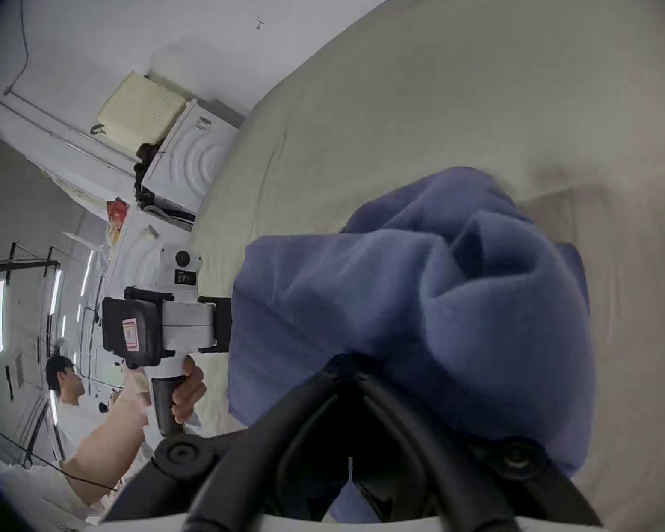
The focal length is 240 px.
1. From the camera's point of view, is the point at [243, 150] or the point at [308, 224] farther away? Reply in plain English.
Looks like the point at [243, 150].
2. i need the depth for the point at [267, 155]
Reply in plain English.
414 mm or so.
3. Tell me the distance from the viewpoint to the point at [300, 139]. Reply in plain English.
Close to 314 mm.
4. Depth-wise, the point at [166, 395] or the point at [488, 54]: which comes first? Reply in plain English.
Pretty sure it's the point at [488, 54].
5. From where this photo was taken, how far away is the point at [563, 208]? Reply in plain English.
The depth is 70 mm.
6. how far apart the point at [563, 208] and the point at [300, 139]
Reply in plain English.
324 mm
